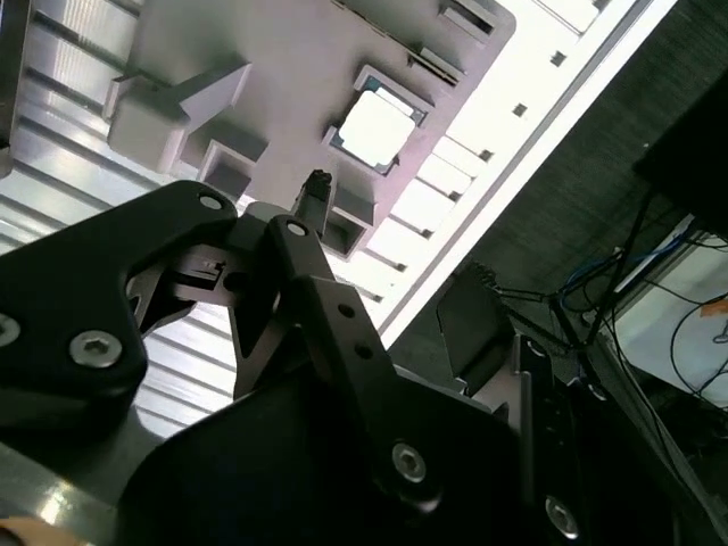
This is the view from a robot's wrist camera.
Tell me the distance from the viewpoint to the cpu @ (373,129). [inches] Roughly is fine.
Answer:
It's about 12 in away.
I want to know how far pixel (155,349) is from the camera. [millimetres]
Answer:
I'd say 466 mm.
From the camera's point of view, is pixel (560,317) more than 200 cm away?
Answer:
no
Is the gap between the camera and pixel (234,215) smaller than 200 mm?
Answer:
yes
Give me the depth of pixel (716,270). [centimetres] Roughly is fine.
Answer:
About 119 cm.
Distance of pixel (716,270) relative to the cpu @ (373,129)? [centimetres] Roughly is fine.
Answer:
My estimate is 128 cm.
